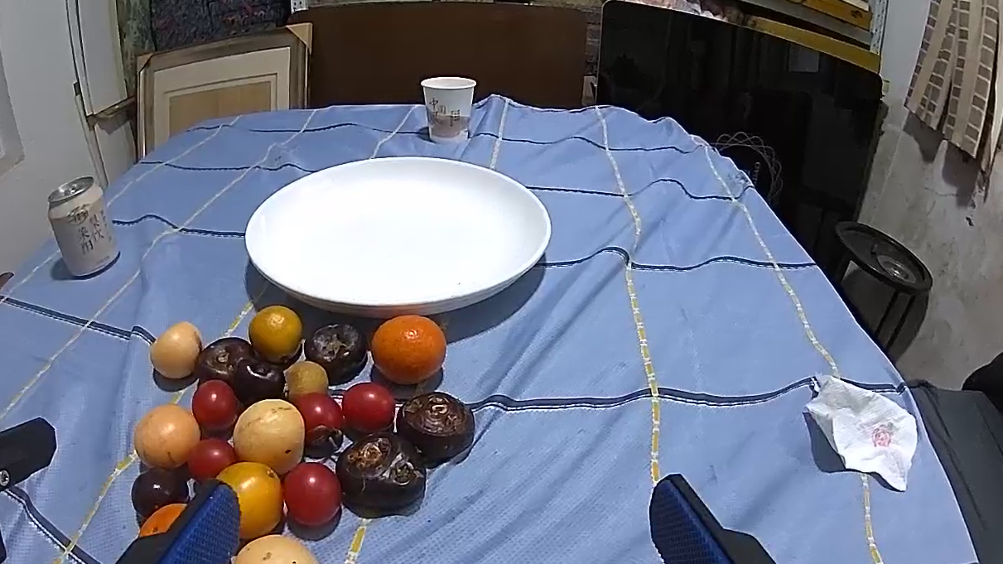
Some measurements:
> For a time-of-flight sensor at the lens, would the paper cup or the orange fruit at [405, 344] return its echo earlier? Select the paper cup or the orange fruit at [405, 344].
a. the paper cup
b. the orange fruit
b.
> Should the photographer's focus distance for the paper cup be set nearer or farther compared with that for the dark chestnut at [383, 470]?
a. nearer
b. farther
b.
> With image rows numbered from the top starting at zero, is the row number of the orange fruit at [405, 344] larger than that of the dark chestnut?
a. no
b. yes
a.
